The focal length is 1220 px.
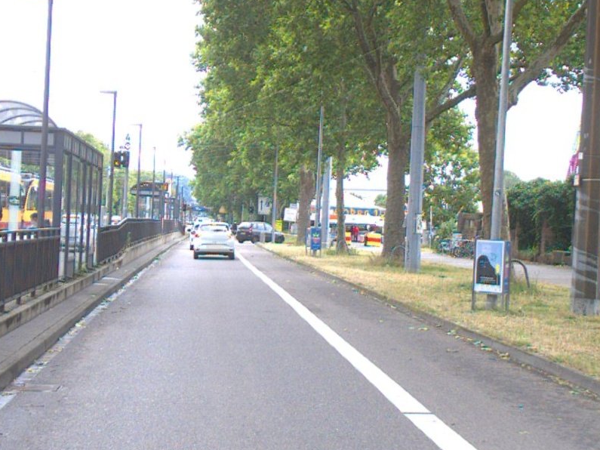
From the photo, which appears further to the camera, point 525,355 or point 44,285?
point 44,285

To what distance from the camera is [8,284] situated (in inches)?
588

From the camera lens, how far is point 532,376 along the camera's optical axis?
13.0 meters

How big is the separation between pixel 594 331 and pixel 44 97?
918 cm

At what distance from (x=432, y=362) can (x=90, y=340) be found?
452cm

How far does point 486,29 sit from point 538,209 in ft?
95.7

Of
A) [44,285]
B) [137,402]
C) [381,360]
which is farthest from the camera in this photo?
[44,285]

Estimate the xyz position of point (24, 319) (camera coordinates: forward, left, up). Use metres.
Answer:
(15.38, 3.51, -1.15)

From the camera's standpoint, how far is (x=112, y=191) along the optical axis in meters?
34.6

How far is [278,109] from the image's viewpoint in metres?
57.2

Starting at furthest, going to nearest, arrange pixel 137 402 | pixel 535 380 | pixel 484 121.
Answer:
pixel 484 121 > pixel 535 380 > pixel 137 402

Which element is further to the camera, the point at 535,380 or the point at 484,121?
the point at 484,121

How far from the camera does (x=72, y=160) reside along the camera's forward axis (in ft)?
72.7

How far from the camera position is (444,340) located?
17.0 meters

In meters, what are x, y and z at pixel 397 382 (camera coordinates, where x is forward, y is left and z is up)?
(12.14, -0.96, -1.49)

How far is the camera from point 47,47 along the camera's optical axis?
1955cm

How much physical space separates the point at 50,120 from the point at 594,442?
47.7 feet

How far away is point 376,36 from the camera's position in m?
42.1

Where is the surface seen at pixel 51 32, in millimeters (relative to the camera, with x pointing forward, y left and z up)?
(19623, 4040, 2985)

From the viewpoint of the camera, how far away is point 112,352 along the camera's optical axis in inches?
567

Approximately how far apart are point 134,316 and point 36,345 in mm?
6010

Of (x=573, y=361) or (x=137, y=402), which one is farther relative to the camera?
(x=573, y=361)

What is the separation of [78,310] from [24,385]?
753 cm
